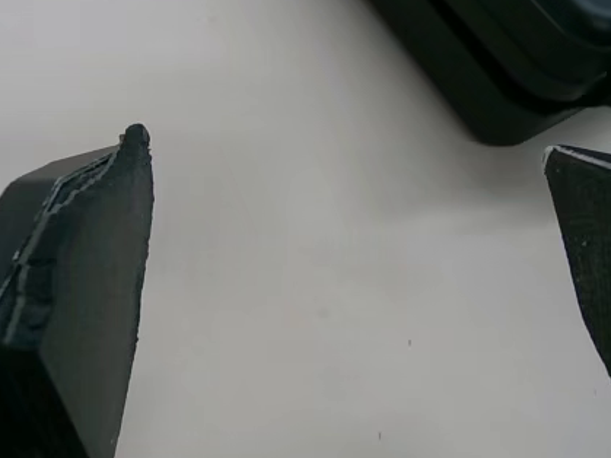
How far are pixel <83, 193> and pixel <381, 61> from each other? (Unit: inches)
About 7.2 inches.

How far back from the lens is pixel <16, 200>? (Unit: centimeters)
About 6.8 centimeters.

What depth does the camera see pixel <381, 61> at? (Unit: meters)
About 0.229 meters.

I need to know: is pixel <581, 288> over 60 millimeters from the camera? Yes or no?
Yes.

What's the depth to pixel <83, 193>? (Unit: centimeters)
About 6.9 centimeters.

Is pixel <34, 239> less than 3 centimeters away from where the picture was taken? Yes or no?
No.

